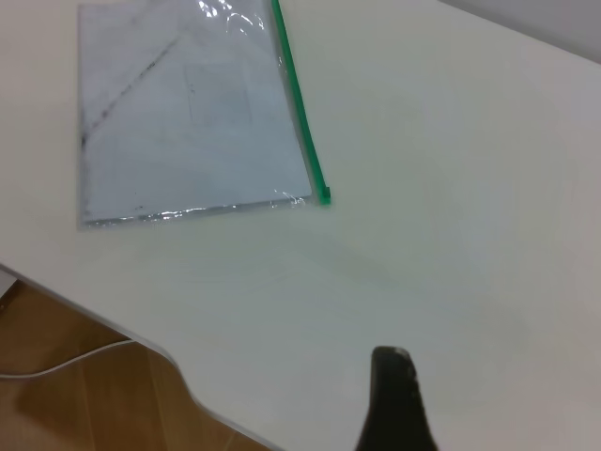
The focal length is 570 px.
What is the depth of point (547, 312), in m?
0.53
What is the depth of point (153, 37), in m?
0.66
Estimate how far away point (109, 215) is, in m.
0.53
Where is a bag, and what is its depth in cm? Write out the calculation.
Pixel: (189, 121)
Edge pixels: (80, 115), (289, 99)
Apparent span = √((289 − 80)² + (115 − 99)²) = 210 px
Real span ≈ 22.0 cm
Distance from the camera = focal length × real span / apparent span = 570 × 22.0 / 210 = 59.7 cm
